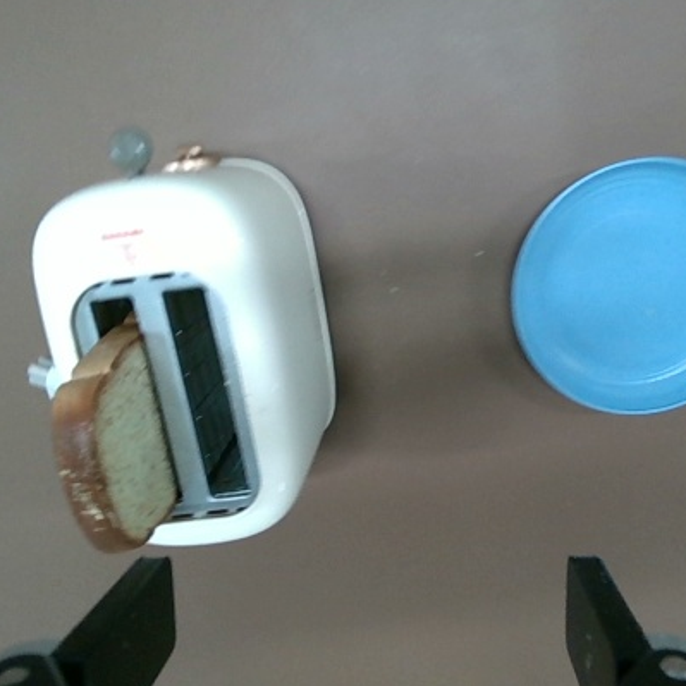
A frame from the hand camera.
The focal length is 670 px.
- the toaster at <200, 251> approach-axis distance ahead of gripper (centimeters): 20.3
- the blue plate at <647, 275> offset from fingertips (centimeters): right 19.0, then up 6.4, then forward 36.0
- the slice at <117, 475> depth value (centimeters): 33.4
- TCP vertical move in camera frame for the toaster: up
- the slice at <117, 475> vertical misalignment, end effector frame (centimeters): down 3.2
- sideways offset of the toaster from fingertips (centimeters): left 10.6
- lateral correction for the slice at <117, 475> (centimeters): left 14.0
